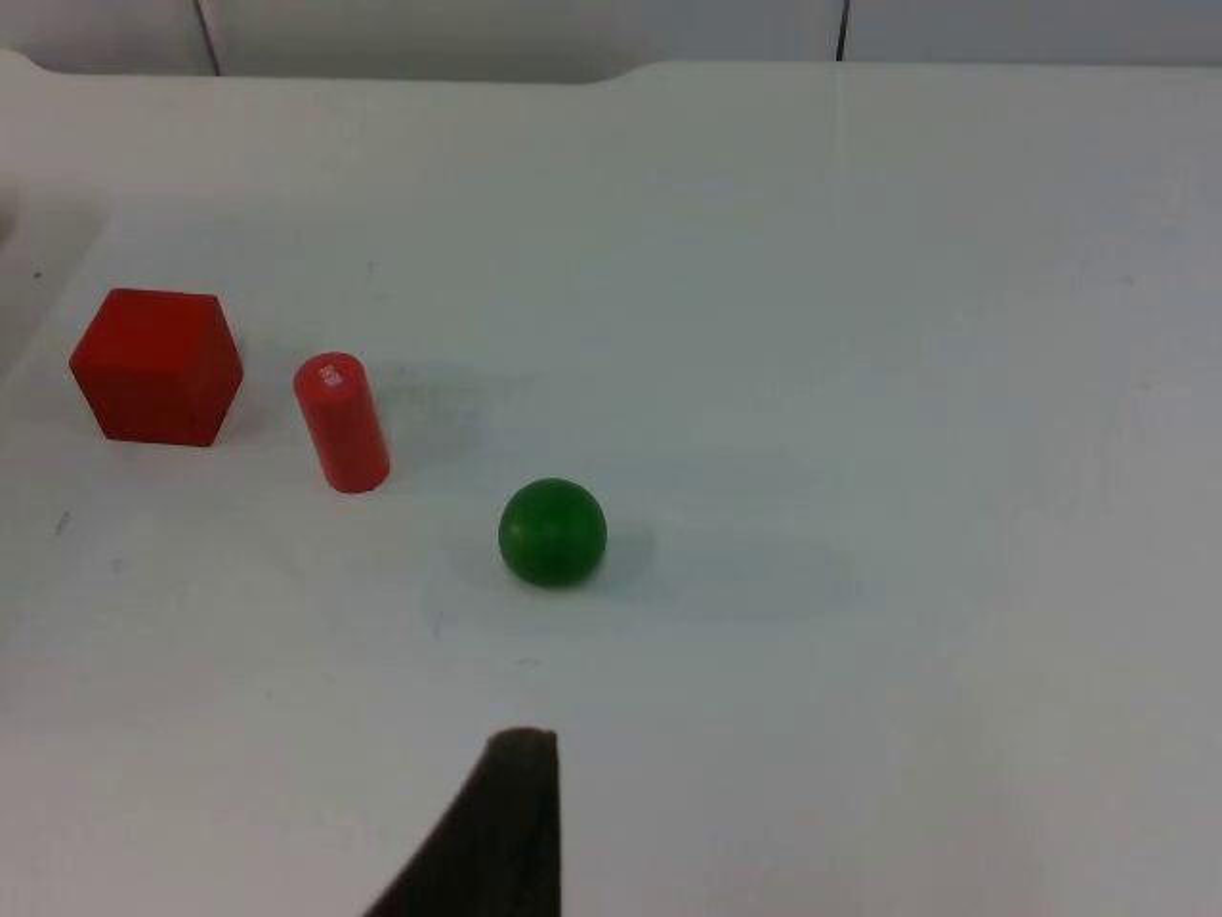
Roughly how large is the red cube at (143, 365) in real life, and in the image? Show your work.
Actual size: about 7.4 cm
Edges: (71, 360), (241, 373)
Size in the image = sqrt((241 - 71)^2 + (373 - 360)^2) = 170 px
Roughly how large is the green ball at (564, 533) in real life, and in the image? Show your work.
Actual size: about 4.2 cm
Edges: (499, 533), (606, 533)
Size in the image = 606 - 499 = 107 px
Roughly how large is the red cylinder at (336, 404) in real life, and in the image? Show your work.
Actual size: about 6.4 cm
Edges: (321, 353), (361, 491)
Size in the image = sqrt((361 - 321)^2 + (491 - 353)^2) = 144 px
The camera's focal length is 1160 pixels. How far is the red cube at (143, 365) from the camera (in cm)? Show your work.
Distance from the camera = focal length * actual size / size in the image = 1160 * 7.4 / 170 = 50.5 cm
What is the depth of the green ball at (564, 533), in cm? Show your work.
Distance from the camera = focal length * actual size / size in the image = 1160 * 4.2 / 107 = 45.5 cm
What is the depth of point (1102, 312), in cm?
57.4
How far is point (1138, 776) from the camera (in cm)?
41.5
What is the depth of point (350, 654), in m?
0.45
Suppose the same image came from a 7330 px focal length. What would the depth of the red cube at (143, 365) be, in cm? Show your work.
Distance from the camera = focal length * actual size / size in the image = 7330 * 7.4 / 170 = 319.1 cm
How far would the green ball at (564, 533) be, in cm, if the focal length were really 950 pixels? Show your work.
Distance from the camera = focal length * actual size / size in the image = 950 * 4.2 / 107 = 37.3 cm
